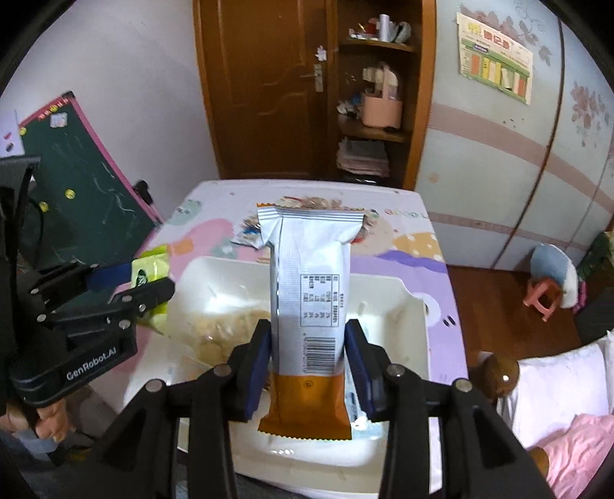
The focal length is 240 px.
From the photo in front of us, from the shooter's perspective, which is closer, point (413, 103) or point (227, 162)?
point (413, 103)

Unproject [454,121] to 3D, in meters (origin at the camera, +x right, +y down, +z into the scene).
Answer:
(0.592, -0.573, 0.675)

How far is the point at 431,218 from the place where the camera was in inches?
41.39

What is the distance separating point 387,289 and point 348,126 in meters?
0.928

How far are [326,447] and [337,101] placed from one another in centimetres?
158.2

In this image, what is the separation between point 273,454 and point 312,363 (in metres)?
0.208

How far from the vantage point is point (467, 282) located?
118.6 cm

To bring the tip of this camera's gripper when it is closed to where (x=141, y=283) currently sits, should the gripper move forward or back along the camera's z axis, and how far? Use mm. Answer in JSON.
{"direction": "forward", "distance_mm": 23}

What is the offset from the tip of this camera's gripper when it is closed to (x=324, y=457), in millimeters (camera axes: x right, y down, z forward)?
(19, 190, 76)

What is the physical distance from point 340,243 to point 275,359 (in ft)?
0.212

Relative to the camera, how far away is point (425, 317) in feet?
0.768

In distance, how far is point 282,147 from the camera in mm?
1515

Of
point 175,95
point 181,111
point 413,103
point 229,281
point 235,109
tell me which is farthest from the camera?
point 235,109

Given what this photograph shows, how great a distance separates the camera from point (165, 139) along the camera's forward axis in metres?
1.002

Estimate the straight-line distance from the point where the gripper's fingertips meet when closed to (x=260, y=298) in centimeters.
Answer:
23.0

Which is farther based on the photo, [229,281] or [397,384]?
[229,281]

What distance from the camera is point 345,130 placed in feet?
2.976

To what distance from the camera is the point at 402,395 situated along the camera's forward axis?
0.063 m

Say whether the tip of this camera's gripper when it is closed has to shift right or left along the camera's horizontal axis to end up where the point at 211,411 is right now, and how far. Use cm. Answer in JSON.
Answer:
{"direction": "left", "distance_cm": 3.0}

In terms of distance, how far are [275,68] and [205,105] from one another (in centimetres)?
55.9

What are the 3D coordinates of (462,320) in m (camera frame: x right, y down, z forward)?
(0.829, 0.300, 1.030)

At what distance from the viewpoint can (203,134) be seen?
136.1 cm

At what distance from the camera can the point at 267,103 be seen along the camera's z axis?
1.266 metres

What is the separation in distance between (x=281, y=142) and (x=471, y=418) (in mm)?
1712

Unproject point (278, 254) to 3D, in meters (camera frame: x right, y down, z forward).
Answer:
(-0.013, -0.004, 0.106)

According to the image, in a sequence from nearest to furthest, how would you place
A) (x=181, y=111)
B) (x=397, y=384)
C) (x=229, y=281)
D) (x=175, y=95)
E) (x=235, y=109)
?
(x=397, y=384)
(x=229, y=281)
(x=175, y=95)
(x=181, y=111)
(x=235, y=109)

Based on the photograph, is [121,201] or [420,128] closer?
[121,201]
